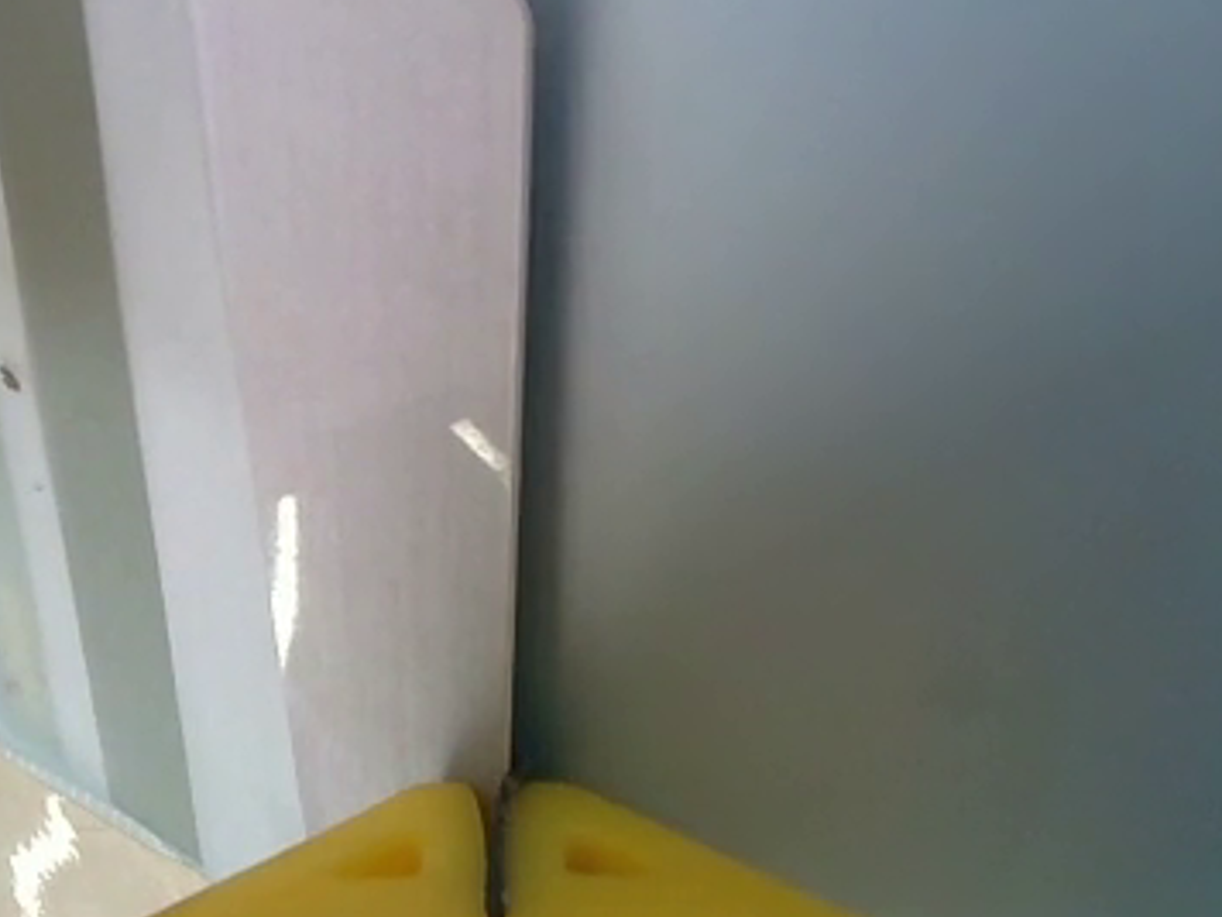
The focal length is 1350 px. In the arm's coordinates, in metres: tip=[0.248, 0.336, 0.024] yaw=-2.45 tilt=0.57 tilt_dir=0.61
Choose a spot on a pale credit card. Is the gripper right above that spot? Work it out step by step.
Pale credit card: at (303, 352)
Going straight down, the gripper lands at: (549, 801)
Offset right in the picture ~ -0.016 m
Offset up in the picture ~ 0.034 m
Picture right, in the arm's axes = (cos(yaw), sin(yaw)) = (cos(-2.45), sin(-2.45)) = (-0.770, -0.638)
Picture up, in the arm's axes = (-sin(yaw), cos(yaw)) = (0.638, -0.770)
Move = offset right * picture right + offset up * picture up = -0.016 * (-0.770, -0.638) + 0.034 * (0.638, -0.770) = (0.034, -0.016) m
Goal = tip + move = (0.248, 0.336) + (0.034, -0.016) = (0.282, 0.320) m
Length of the move = sqrt(0.034**2 + (-0.016)**2) = 0.038 m
Lined up (within 0.02 m)? 0.038 >= 0.02, so no
